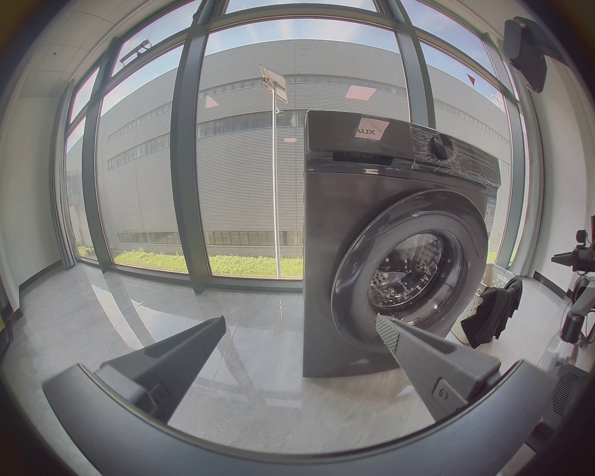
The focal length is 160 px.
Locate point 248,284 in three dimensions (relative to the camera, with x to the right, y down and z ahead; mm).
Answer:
(-342, 330, 1088)

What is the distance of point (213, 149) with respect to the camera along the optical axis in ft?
2.851

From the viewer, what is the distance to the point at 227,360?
0.575 m

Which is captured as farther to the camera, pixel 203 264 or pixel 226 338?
pixel 203 264

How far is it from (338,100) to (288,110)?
29.9 cm

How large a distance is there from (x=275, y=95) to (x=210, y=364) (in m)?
1.423

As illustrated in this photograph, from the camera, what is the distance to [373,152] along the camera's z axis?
0.259 meters

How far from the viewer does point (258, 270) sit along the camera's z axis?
3.645ft

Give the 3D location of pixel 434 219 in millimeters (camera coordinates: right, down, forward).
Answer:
(306, -41, 289)

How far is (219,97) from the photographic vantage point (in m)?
0.756

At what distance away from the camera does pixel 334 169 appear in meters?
0.281

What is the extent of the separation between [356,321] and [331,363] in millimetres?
254

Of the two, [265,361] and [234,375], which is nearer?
[234,375]

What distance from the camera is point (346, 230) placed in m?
0.319

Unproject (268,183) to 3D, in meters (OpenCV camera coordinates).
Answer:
(-0.173, -0.322, 0.928)

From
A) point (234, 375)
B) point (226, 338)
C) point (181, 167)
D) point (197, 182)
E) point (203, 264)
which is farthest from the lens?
point (203, 264)

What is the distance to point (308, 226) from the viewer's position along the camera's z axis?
321 mm

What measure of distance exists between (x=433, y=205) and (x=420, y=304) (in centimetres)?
34.4

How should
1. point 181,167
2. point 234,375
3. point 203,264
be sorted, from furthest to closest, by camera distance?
point 203,264 > point 181,167 > point 234,375

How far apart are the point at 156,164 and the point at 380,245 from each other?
143.6 centimetres

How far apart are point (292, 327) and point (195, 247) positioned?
799mm

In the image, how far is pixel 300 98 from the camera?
0.755 meters

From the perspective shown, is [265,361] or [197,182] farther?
[197,182]
